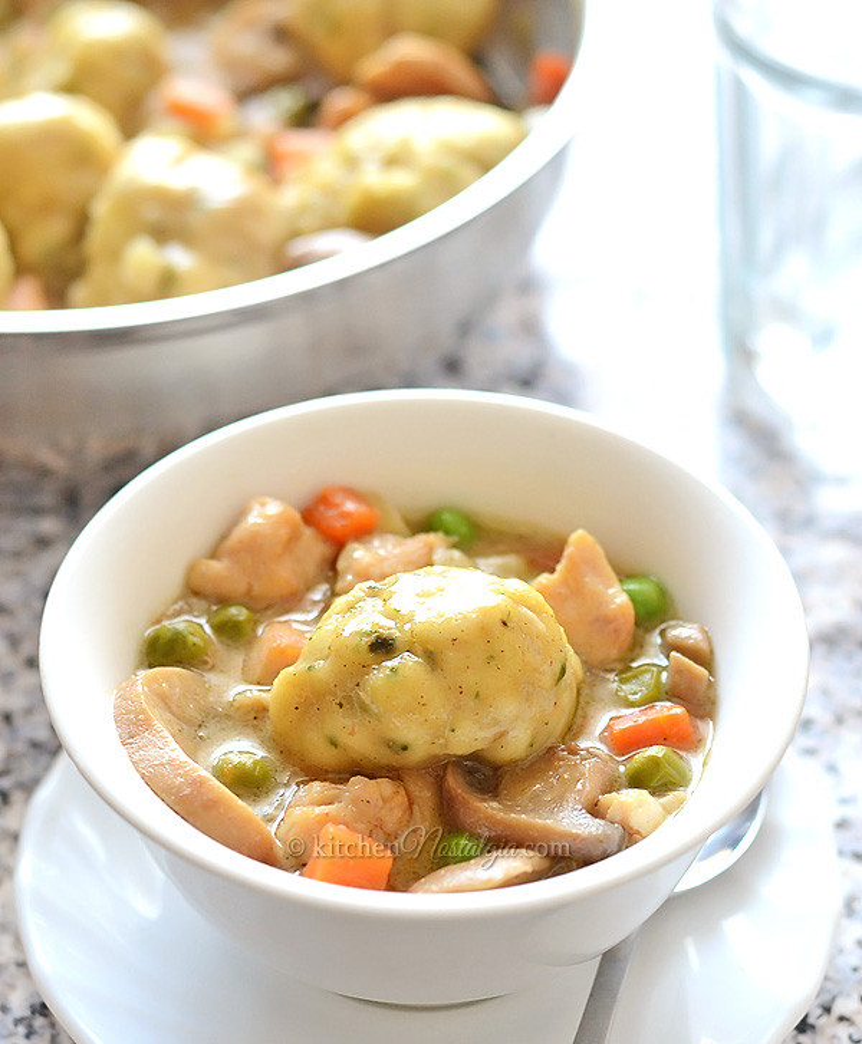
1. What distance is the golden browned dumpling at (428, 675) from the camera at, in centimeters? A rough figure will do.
30 cm.
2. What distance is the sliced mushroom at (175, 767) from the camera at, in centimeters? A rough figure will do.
31 cm.
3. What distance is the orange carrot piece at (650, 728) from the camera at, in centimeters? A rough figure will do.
32 cm.
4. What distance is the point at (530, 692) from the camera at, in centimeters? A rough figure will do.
31 cm.
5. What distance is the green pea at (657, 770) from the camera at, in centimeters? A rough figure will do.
32 cm.
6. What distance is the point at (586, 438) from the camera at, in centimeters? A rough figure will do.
35 cm.
